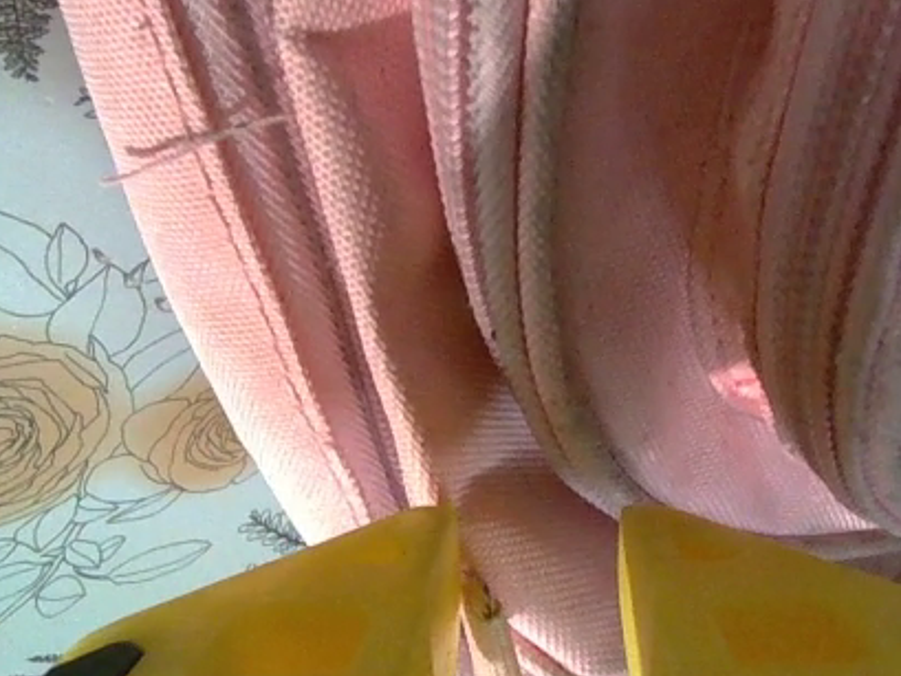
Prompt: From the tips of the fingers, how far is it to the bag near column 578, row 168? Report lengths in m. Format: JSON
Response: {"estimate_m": 0.042}

